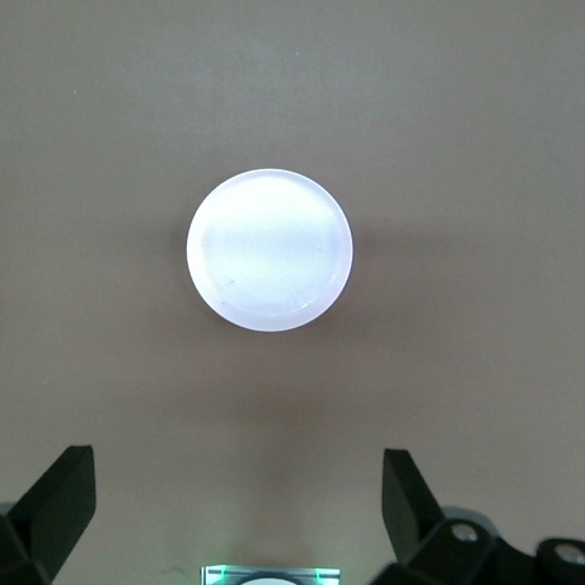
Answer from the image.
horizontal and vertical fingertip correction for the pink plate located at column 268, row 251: right: 0.7 cm; up: 4.8 cm
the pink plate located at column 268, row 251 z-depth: 56.1 cm
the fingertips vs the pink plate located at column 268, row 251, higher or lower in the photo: lower
